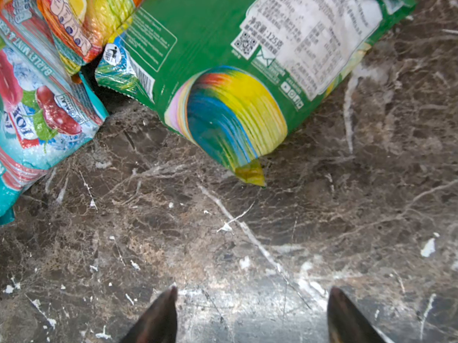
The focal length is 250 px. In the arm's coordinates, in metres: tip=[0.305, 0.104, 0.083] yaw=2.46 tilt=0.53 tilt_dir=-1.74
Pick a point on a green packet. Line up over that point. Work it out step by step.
Green packet: pixel (255, 26)
Where the gripper would land: (279, 242)
Error right in the picture ~ -0.006 m
Error up in the picture ~ 0.116 m
Picture right, in the arm's axes = (cos(yaw), sin(yaw)) = (cos(2.46), sin(2.46)) = (-0.777, 0.630)
Picture up, in the arm's axes = (-sin(yaw), cos(yaw)) = (-0.630, -0.777)
Move = error right * picture right + error up * picture up = -0.006 * (-0.777, 0.630) + 0.116 * (-0.630, -0.777) = (-0.068, -0.094) m
New position = tip + move = (0.305, 0.104) + (-0.068, -0.094) = (0.237, 0.010) m
Distance to move = sqrt((-0.068)**2 + (-0.094)**2) = 0.116 m
Lined up to begin with (within 0.02 m)? 0.116 >= 0.02, so no
